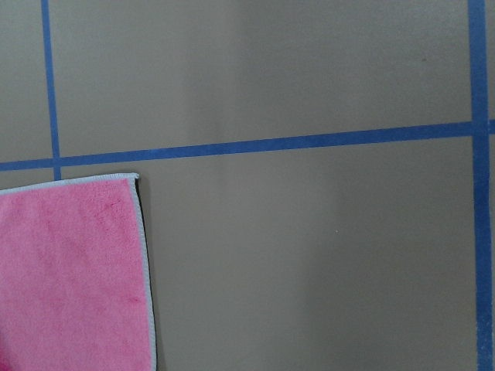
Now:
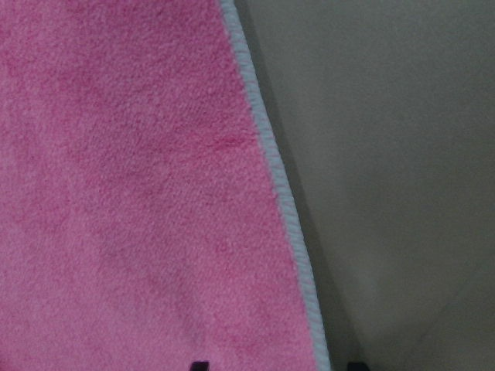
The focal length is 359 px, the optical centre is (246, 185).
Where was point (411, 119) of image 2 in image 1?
[202, 315]
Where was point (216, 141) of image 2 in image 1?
[129, 298]
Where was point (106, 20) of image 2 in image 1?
[95, 229]
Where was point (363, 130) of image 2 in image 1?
[186, 313]
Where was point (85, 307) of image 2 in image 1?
[64, 348]
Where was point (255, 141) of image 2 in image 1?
[145, 304]
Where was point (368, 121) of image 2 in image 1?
[188, 310]
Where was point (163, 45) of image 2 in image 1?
[116, 249]
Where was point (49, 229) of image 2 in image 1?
[54, 308]
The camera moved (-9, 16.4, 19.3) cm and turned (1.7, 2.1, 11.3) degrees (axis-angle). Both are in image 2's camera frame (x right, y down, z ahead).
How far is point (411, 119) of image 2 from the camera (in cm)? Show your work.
Same point in image 1: (202, 315)
Lens distortion: small
Without the rotation = (202, 315) rotated by (-1.7, -2.1, -11.3) degrees = (216, 335)
Parallax in y = 335 - 119 = 216 px
Pixels from centre = 335 - 185 = 150 px
Depth = (focal length · move down - pixels from centre · move ahead) / parallax = (359 · 16.4 - 150 · 19.3) / 216 = (5887.6 - 2895) / 216 = 2992.6 / 216 = 13.9 cm
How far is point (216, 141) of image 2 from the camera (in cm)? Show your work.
Same point in image 1: (129, 298)
Lens distortion: small
Without the rotation = (129, 298) rotated by (-1.7, -2.1, -11.3) degrees = (139, 334)
Parallax in y = 334 - 141 = 193 px
Pixels from centre = 334 - 185 = 149 px
Depth = (focal length · move down - pixels from centre · move ahead) / parallax = (359 · 16.4 - 149 · 19.3) / 193 = (5887.6 - 2875.7) / 193 = 3011.9 / 193 = 15.6 cm
